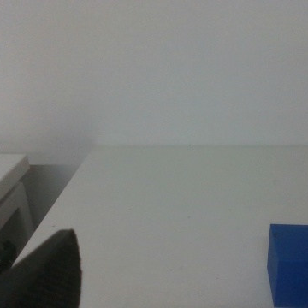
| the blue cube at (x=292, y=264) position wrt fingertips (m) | right: 0.08, down: 0.12, forward: 0.15 |
